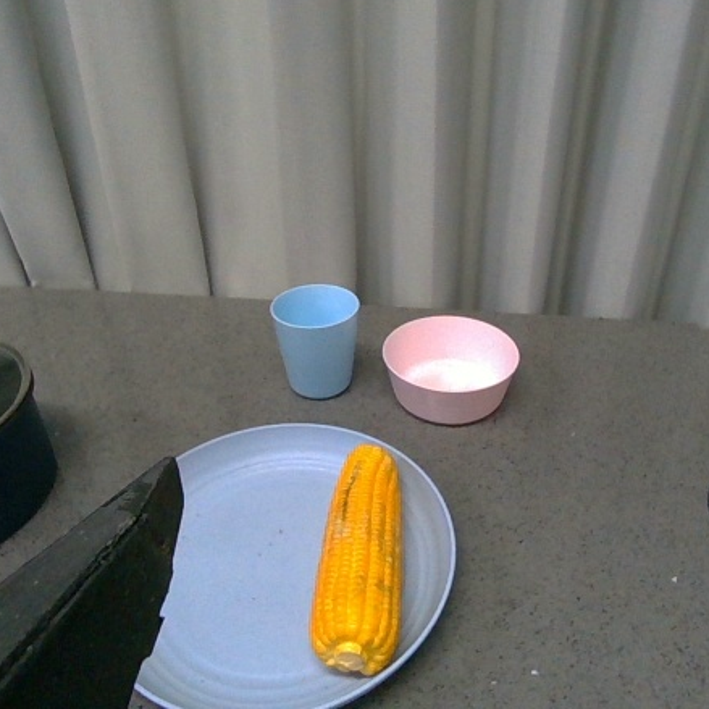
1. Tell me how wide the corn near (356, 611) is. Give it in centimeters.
roughly 4.8 cm
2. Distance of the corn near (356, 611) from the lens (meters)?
roughly 0.340 m
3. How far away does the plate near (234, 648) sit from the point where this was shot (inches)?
roughly 14.3 in
